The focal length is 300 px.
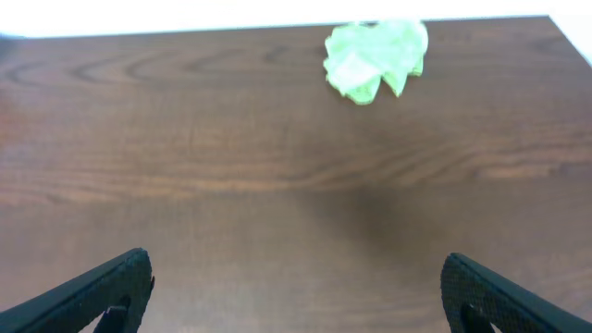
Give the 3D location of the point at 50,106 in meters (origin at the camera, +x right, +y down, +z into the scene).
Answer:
(-0.384, -0.092, 0.470)

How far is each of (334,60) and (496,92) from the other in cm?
26.1

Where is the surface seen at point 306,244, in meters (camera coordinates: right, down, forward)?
(0.016, 0.094, 0.354)

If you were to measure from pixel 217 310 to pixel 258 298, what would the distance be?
45 mm

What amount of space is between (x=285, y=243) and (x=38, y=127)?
415 millimetres

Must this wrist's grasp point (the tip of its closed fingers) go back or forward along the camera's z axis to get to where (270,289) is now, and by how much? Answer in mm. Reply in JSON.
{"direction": "forward", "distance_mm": 235}

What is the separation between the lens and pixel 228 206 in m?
0.38

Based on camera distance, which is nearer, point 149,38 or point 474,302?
point 474,302

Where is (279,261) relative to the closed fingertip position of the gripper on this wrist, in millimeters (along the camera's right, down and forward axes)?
(-15, 76, 250)

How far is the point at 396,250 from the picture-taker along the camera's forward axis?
0.35 metres

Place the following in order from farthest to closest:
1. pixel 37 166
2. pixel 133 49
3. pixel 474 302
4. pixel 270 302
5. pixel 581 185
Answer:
pixel 133 49, pixel 37 166, pixel 581 185, pixel 270 302, pixel 474 302

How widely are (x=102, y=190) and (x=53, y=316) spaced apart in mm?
390

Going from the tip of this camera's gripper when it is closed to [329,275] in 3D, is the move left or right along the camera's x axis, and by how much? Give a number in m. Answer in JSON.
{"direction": "right", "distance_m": 0.041}

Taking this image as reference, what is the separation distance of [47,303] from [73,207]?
39.3 cm

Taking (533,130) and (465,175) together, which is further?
(533,130)

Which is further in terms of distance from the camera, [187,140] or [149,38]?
[149,38]

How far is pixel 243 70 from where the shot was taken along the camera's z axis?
0.50m

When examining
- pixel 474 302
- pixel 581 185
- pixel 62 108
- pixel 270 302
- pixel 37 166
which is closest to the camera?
pixel 474 302

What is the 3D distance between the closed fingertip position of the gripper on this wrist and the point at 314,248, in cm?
26.6

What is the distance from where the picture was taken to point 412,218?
36.8cm

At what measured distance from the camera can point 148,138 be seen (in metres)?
0.44

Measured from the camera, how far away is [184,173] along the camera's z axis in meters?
0.41

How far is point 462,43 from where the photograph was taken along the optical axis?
0.53 metres

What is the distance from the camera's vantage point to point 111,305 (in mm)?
79

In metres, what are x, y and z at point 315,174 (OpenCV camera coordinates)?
(0.030, 0.012, 0.402)

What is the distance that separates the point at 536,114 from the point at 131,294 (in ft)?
1.84

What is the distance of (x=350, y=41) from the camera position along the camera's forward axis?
1.674 ft
